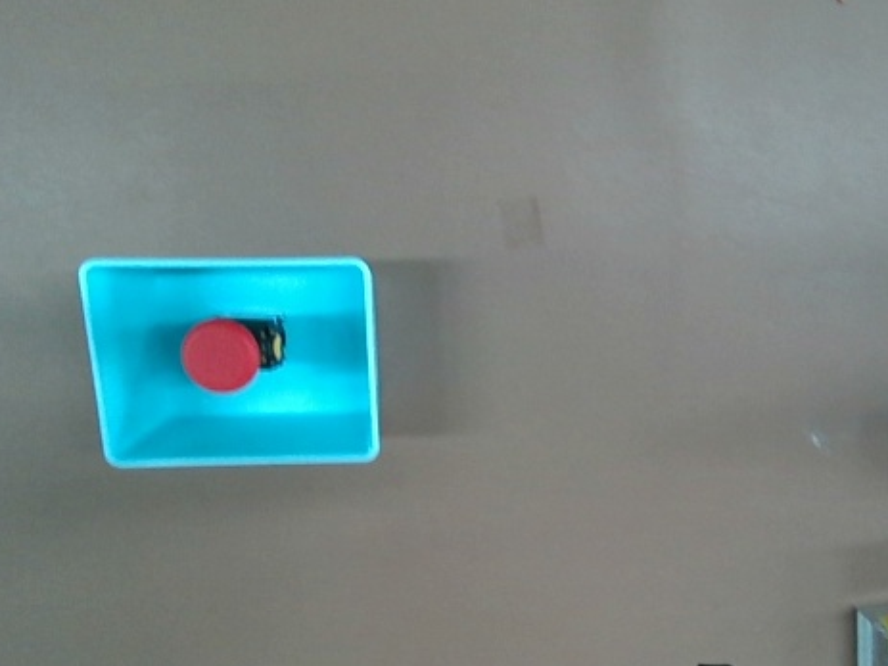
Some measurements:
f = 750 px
> What depth does the camera see the red button located at (221, 356) at? Measure in cm. Roughly is fine. Write numbers in words.
thirty-seven centimetres
> open gripper how much for the red button located at (221, 356)? Measure in cm. Roughly is fine. Write numbers in words.
four centimetres
